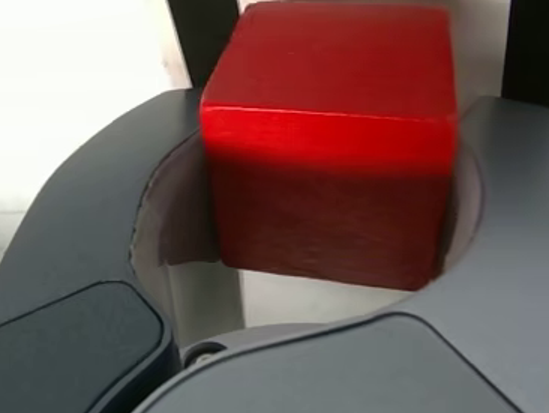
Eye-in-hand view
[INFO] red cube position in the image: <335, 140>
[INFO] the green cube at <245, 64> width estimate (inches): No green cube in view
